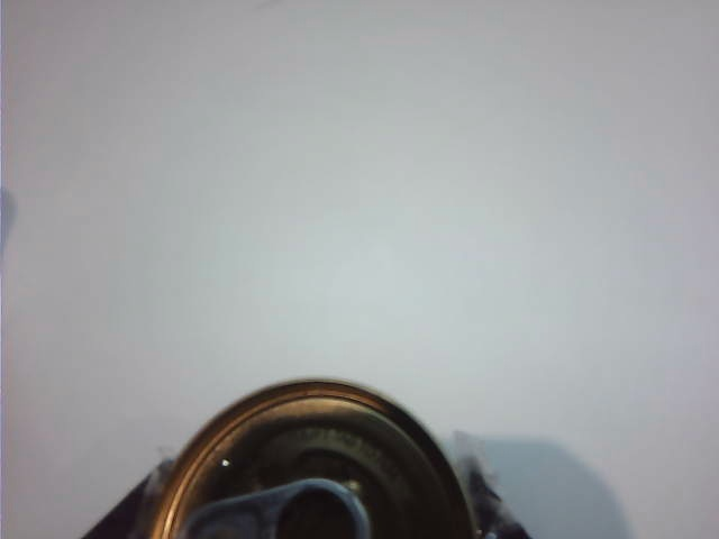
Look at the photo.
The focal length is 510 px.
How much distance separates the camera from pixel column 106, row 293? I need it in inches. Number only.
8.1
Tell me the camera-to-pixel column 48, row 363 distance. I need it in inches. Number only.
7.5
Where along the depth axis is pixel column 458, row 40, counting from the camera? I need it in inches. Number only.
10.1
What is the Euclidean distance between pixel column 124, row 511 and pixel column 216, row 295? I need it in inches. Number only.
4.8
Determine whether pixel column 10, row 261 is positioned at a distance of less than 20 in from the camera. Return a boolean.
true
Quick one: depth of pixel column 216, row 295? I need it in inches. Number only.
7.7
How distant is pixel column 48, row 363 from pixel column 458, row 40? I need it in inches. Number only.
9.1
